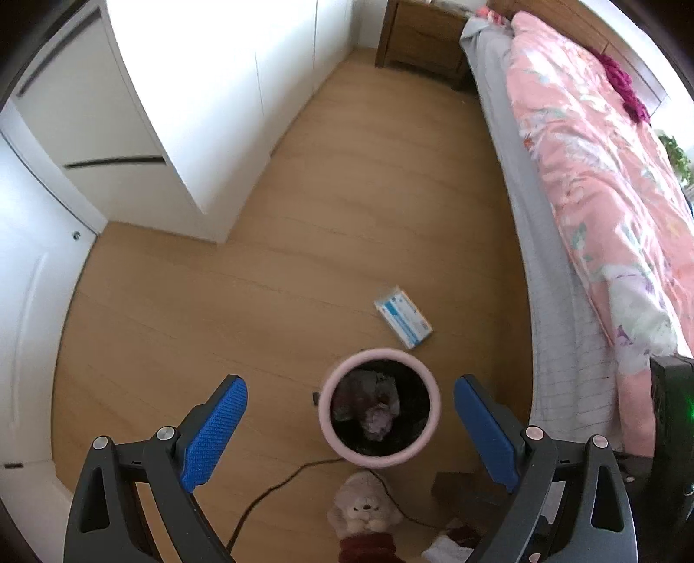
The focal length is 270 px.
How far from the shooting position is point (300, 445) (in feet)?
1.745

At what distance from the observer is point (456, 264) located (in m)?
0.693

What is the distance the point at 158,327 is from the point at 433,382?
2.158 ft

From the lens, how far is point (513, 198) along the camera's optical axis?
45.2 centimetres

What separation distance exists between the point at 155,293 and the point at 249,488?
560 mm

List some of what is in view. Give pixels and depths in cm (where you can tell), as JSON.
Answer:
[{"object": "door", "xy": [26, 303]}, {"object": "crumpled lilac paper ball", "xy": [378, 422], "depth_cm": 45.9}, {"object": "plush bear", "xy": [364, 510], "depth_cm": 43.6}, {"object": "pink-rimmed round bin", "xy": [329, 402], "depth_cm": 35.2}, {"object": "pink floral cover", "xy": [607, 182]}]

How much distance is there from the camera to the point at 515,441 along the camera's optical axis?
0.206 ft

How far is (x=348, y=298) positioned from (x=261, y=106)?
22.58 inches

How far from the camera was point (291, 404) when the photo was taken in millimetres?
558

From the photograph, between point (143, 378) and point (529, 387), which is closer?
point (529, 387)

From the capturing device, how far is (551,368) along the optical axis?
10.67 inches

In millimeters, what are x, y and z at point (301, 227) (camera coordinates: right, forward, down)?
(-126, 681, -196)

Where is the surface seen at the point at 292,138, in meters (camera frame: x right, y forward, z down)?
(-0.196, 0.777, -0.555)

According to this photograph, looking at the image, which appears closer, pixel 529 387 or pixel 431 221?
pixel 529 387

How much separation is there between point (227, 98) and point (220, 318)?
1.686 feet

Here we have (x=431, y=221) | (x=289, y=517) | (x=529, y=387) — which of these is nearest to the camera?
(x=529, y=387)

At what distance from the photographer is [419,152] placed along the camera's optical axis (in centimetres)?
81.4

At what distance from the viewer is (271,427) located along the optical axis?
0.537 meters
